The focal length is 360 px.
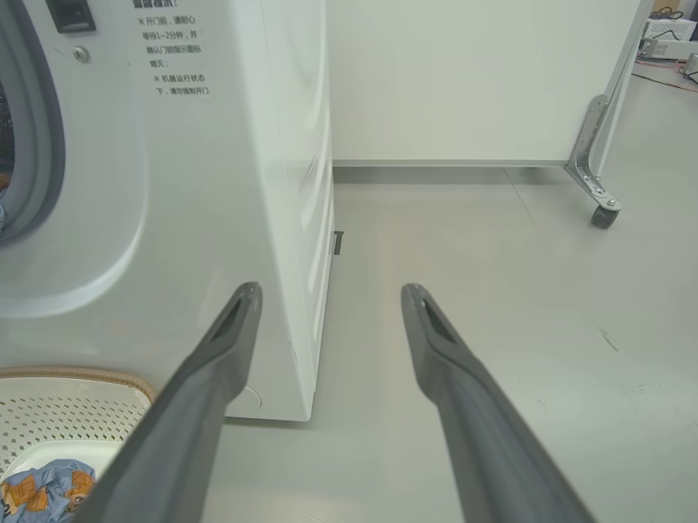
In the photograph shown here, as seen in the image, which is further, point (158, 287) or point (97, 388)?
point (97, 388)

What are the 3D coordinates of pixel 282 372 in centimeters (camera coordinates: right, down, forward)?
(-6.8, 11.3, 36.3)

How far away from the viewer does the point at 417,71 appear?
2.425ft

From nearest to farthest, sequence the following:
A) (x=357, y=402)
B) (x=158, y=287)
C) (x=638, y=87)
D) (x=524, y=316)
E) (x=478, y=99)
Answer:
(x=158, y=287) → (x=357, y=402) → (x=524, y=316) → (x=478, y=99) → (x=638, y=87)

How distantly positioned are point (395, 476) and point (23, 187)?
46.3 cm

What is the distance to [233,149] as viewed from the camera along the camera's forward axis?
0.203 m

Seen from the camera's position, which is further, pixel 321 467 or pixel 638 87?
pixel 638 87

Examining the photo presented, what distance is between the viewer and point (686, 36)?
199.8cm

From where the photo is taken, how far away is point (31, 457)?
41.7 centimetres

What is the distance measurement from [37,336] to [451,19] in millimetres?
815

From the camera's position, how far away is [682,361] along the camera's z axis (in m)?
0.550

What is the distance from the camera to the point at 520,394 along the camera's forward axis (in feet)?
1.668

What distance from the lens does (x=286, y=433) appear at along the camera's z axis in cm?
45.8

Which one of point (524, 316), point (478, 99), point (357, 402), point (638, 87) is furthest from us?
point (638, 87)

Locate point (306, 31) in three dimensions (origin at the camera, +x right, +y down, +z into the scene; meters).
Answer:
(-0.040, -0.218, 0.334)

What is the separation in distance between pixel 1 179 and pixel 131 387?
22.7 cm

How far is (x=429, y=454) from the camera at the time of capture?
17.58 inches

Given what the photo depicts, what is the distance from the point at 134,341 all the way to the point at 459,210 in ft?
2.392

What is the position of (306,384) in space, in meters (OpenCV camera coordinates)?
(-0.050, 0.141, 0.411)

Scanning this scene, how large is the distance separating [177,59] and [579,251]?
79.0 centimetres

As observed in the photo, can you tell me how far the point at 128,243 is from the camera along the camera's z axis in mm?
260

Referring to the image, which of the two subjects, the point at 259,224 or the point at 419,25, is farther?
the point at 419,25

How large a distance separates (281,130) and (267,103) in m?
0.034
